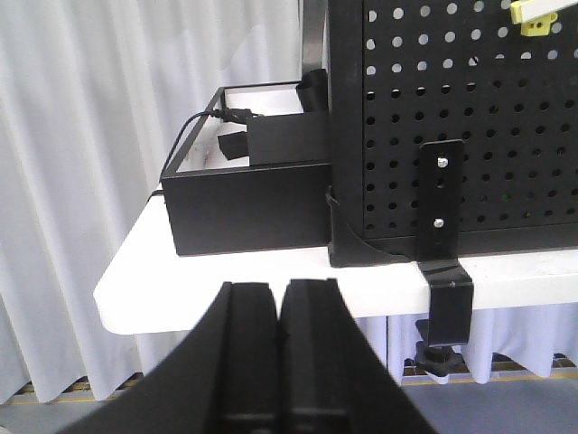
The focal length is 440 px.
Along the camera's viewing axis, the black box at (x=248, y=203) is 35.8 cm out.
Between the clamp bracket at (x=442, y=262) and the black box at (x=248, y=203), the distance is 15.5 cm.
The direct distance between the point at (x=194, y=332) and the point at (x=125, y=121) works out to 107.5 cm.
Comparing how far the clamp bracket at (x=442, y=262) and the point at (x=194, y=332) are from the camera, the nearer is the point at (x=194, y=332).
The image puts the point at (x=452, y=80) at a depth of 28.8 cm.
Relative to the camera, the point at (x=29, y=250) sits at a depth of 119.7 cm.
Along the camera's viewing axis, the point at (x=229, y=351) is 8.2 cm out.
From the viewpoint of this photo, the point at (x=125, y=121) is 107.9 cm away.
